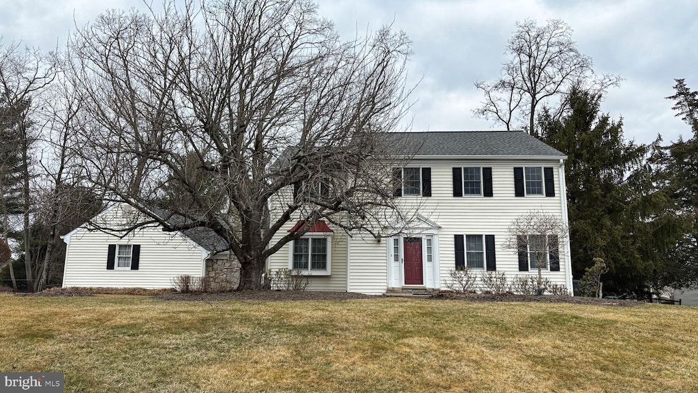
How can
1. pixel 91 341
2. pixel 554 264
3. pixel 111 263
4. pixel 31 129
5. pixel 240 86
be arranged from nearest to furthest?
pixel 91 341 → pixel 240 86 → pixel 554 264 → pixel 111 263 → pixel 31 129

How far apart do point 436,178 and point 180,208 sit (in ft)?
28.8

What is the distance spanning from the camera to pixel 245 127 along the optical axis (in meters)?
11.2

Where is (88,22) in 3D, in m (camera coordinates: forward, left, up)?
(11.17, 6.27, 4.17)

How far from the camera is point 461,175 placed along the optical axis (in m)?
16.5

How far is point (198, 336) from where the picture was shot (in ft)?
23.8

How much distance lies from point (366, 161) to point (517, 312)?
15.2ft

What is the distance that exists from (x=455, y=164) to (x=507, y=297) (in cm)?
558

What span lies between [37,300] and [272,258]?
6.97m

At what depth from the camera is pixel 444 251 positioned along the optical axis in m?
15.9

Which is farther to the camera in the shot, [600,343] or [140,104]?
[140,104]

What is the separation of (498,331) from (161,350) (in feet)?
17.7

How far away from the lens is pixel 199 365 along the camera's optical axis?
19.5 feet

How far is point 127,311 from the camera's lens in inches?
364

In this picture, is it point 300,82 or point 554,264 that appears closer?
point 300,82

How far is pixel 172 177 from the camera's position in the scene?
12.0m

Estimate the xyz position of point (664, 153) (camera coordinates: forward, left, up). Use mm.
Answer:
(30922, -20971, 2834)

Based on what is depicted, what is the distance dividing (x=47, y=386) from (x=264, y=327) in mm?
3308

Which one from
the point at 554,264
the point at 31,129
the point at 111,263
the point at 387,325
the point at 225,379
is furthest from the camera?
the point at 31,129

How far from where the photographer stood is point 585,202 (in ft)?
68.1

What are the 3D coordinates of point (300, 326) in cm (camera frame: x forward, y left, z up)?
(802, 83, -224)

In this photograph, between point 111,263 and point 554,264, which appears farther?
point 111,263

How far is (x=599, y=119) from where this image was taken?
22.1 m
